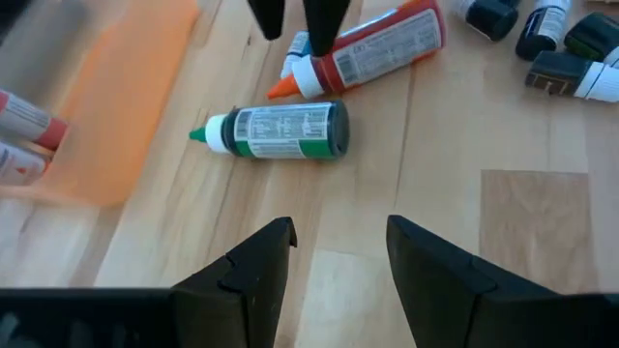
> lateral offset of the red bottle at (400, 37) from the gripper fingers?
Right: 4 cm.
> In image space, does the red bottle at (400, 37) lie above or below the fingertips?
Above.
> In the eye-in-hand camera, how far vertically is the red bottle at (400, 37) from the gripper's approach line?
Up: 7 cm.
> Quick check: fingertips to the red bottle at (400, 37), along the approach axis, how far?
Approx. 11 cm.
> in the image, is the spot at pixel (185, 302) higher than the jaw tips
No.
